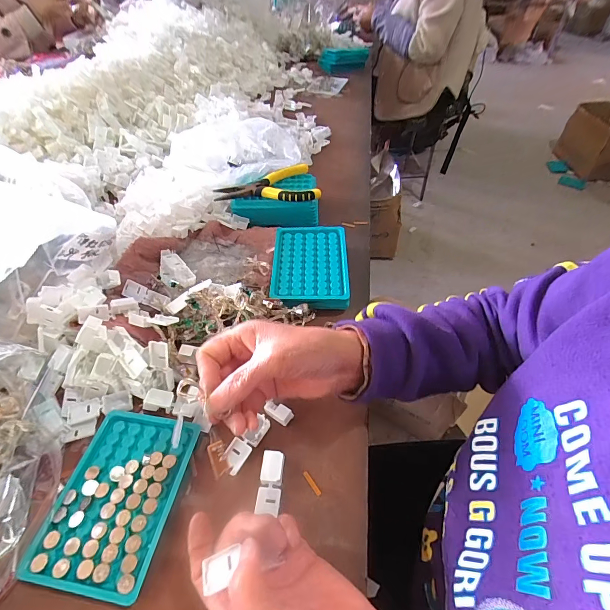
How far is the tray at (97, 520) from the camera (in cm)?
29.0
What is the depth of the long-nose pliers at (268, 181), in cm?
53.7
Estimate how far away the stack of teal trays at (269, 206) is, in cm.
55.2
